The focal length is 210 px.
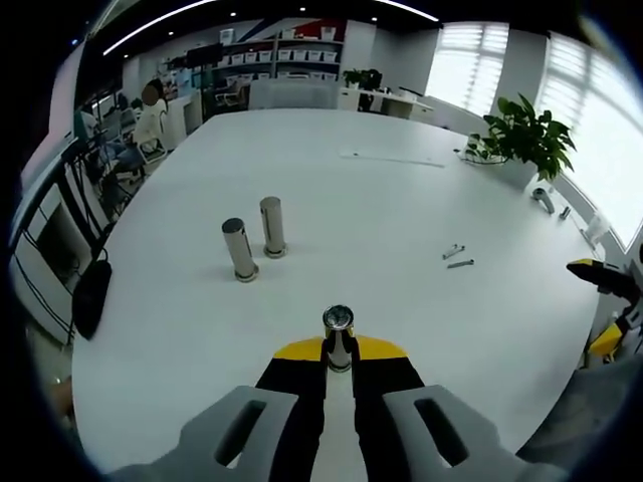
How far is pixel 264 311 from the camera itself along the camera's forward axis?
17.9 cm

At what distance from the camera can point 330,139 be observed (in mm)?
512

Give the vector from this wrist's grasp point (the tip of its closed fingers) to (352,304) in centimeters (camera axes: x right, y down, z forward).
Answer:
(1.2, -0.3, 8.0)

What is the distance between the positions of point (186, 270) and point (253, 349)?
121 mm

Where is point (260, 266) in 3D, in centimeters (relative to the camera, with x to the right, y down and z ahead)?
(-7.8, 2.2, 21.3)

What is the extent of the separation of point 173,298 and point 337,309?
181 mm

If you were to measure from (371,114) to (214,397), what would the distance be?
3.601 ft

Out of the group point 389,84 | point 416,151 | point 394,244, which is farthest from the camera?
point 389,84

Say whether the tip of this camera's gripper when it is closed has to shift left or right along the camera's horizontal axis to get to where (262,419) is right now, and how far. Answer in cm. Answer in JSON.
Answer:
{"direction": "left", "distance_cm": 2.4}

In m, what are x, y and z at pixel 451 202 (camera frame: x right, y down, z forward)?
(0.226, -0.084, 0.364)

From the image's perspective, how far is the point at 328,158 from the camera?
419 mm

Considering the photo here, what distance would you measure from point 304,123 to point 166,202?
51.9cm

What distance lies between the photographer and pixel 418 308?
19.8cm

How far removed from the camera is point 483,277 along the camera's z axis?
238mm

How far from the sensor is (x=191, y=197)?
11.14 inches

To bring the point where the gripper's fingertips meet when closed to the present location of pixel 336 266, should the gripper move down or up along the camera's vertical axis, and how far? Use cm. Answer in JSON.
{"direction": "up", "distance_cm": 3.6}

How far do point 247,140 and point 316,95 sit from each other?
0.57 meters

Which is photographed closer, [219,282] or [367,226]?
[219,282]

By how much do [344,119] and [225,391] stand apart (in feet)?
2.77

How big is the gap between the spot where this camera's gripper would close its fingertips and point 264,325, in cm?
8.5

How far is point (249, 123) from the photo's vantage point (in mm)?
597

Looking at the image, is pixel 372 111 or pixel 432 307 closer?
pixel 432 307

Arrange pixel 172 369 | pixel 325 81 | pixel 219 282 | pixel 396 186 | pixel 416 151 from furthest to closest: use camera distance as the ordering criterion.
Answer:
pixel 325 81
pixel 416 151
pixel 396 186
pixel 219 282
pixel 172 369

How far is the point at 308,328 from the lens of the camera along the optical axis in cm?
17.4

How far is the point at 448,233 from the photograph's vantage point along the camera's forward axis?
29.2 cm

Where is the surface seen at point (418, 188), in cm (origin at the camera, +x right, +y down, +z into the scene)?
(16.0, -11.0, 37.8)

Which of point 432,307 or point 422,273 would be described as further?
point 422,273
